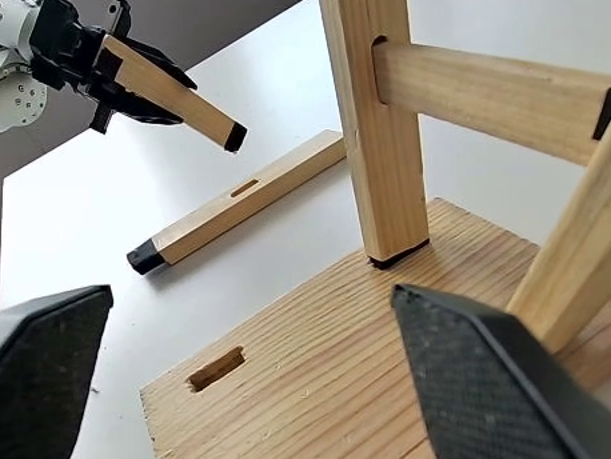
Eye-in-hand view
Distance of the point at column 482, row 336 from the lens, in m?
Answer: The camera is 0.067 m from the point at column 482, row 336.
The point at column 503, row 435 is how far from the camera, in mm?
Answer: It's about 61 mm away.
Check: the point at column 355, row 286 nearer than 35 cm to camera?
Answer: yes
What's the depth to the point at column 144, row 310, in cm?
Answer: Roughly 33.0 cm.
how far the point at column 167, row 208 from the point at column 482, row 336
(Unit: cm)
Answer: Looks like 42.2 cm.
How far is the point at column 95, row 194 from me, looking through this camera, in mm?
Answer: Looks like 540 mm.
